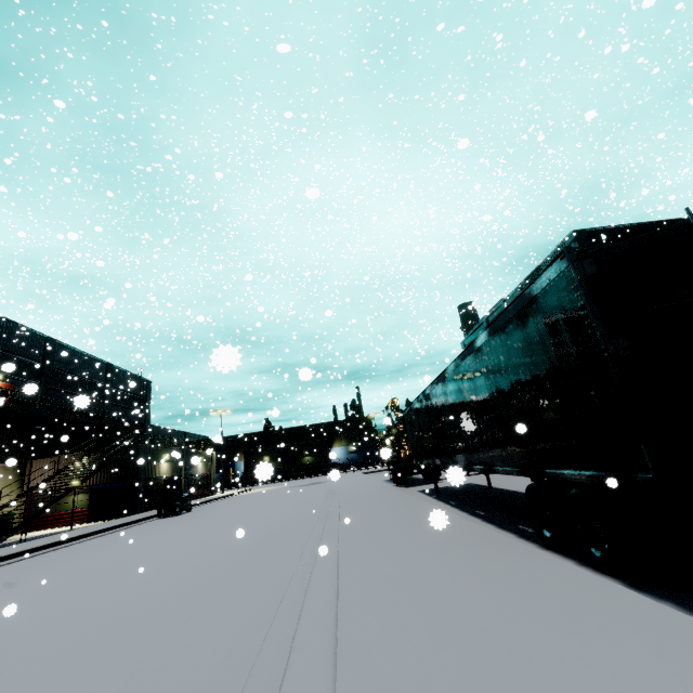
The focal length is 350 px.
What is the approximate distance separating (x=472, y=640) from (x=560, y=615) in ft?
2.46

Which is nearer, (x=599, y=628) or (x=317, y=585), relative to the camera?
(x=599, y=628)

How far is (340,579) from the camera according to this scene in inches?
168

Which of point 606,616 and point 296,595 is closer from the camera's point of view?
point 606,616

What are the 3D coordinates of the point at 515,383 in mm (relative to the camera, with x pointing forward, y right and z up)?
(6125, 2996, -660)

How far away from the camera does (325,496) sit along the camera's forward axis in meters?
19.8

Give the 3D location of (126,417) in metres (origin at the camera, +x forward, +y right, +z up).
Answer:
(39.12, -24.88, -8.01)

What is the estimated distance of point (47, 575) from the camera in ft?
28.8

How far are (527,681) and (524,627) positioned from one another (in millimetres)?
667

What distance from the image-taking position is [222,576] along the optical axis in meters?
6.30

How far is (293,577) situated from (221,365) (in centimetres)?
484

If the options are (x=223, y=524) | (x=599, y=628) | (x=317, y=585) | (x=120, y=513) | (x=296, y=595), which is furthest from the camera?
(x=120, y=513)

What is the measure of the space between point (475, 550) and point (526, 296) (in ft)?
12.3

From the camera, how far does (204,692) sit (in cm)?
284

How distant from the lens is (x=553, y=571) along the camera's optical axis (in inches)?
140

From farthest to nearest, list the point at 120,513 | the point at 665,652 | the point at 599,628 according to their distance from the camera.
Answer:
the point at 120,513 > the point at 599,628 > the point at 665,652

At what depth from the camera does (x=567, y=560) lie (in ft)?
16.9

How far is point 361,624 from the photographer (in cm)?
303

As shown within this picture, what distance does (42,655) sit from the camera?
4.04 m

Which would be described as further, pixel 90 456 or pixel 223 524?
pixel 90 456

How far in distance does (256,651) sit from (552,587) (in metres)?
2.91

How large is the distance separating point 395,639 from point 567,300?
4187mm

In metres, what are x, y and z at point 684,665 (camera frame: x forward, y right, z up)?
(1.96, 1.92, -1.81)
